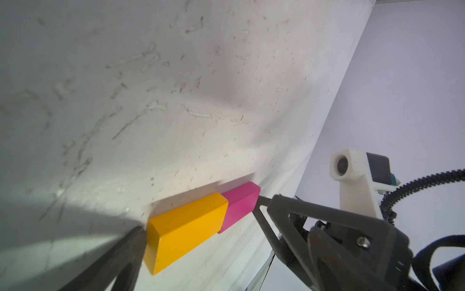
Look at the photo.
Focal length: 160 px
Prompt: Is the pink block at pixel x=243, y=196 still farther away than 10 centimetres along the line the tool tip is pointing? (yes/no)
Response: no

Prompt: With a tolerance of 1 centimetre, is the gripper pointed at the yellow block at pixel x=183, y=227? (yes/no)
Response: no

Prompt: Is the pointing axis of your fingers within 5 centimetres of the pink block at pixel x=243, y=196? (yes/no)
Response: yes

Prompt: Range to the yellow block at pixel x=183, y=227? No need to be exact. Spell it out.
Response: ten centimetres

